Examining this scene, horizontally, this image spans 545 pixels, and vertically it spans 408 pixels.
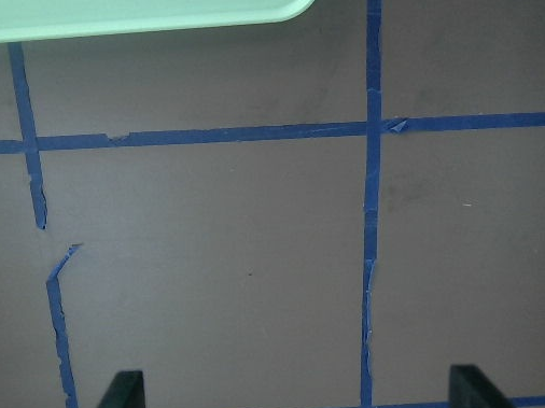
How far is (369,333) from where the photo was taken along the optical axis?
1.325 feet

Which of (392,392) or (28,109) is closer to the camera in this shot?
(28,109)

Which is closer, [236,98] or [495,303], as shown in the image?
[236,98]

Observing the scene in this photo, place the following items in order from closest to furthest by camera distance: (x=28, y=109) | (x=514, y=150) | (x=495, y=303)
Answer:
(x=28, y=109), (x=514, y=150), (x=495, y=303)

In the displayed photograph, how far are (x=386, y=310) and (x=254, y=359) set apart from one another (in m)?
0.11

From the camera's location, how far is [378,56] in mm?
343

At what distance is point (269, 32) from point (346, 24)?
52 mm

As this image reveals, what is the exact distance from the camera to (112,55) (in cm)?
33.2

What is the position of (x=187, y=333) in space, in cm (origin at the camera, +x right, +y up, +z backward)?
(-6.7, -10.2, -39.5)

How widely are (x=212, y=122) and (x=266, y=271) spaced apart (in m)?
0.12

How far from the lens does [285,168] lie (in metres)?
0.36

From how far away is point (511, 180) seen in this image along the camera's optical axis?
374 mm

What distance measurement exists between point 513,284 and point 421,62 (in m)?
0.19

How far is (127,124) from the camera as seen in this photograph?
346 mm

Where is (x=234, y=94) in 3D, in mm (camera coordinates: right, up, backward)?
(-26, 76, -344)

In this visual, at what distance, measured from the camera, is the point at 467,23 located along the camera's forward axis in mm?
340

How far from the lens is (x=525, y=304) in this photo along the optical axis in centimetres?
40.4

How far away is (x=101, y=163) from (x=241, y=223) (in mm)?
110

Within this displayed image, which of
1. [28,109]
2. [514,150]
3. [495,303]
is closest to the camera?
[28,109]

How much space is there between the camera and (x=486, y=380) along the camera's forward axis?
0.14 m

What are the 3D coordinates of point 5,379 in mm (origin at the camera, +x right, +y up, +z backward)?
(-215, -142, -397)

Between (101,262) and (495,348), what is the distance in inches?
12.68

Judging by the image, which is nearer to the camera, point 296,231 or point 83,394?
point 296,231
